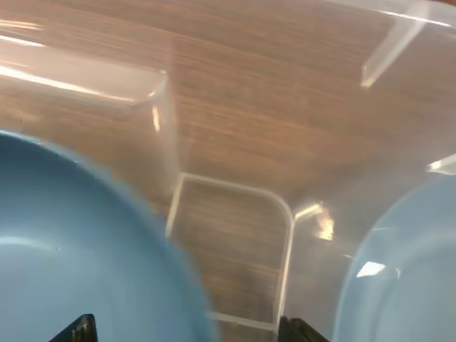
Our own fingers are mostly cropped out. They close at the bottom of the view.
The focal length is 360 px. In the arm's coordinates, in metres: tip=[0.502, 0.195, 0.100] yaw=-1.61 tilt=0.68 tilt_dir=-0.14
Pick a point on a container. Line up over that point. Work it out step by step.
Container: pixel (274, 111)
Where the gripper would land: (186, 318)
Offset right in the picture ≈ 0.055 m
Offset up in the picture ≈ 0.120 m
Picture right, in the arm's axes = (cos(yaw), sin(yaw)) = (cos(-1.61), sin(-1.61)) = (-0.039, -0.999)
Picture up, in the arm's axes = (-sin(yaw), cos(yaw)) = (0.999, -0.039)
Move = offset right × picture right + offset up × picture up = 0.055 × (-0.039, -0.999) + 0.120 × (0.999, -0.039) = (0.118, -0.060) m
Target = tip + move = (0.502, 0.195) + (0.118, -0.060) = (0.620, 0.135) m
Length of the move = √(0.118² + (-0.060)²) = 0.132 m
Lined up before the move (within 0.02 m)? 0.132 ≥ 0.02, so no
